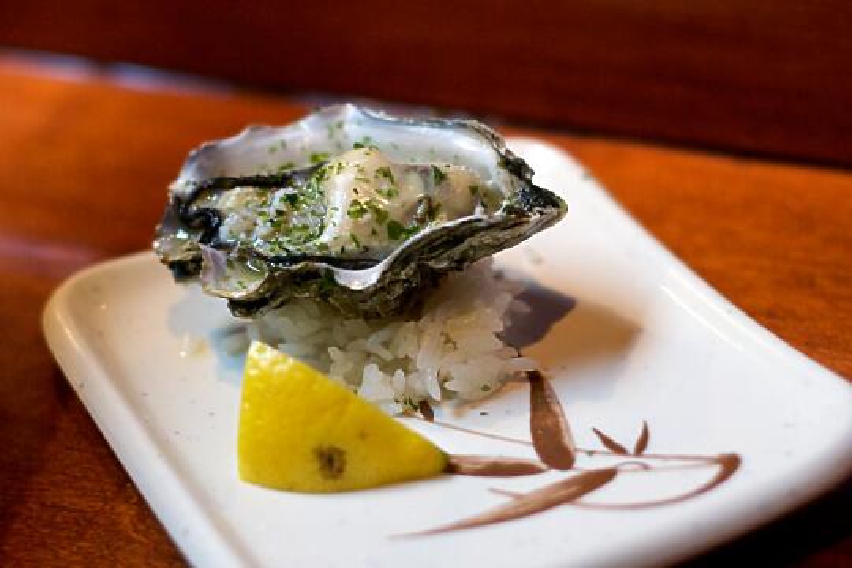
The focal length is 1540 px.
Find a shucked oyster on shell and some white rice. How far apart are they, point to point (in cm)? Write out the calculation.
Shucked oyster on shell: pixel (347, 209), depth ≈ 34.2 cm
White rice: pixel (407, 344), depth ≈ 34.3 cm
Difference across the image ≈ 3.3 cm
Depth difference = 34.3 − 34.2 = 0.1 cm
Distance = √(difference across the image² + depth difference²) = √(3.3² + 0.1²) = 3.3 cm
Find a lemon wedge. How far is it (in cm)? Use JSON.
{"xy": [321, 433], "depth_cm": 31.1}
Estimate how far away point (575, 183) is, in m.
0.410
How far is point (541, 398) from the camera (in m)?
0.337
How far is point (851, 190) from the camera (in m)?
0.438
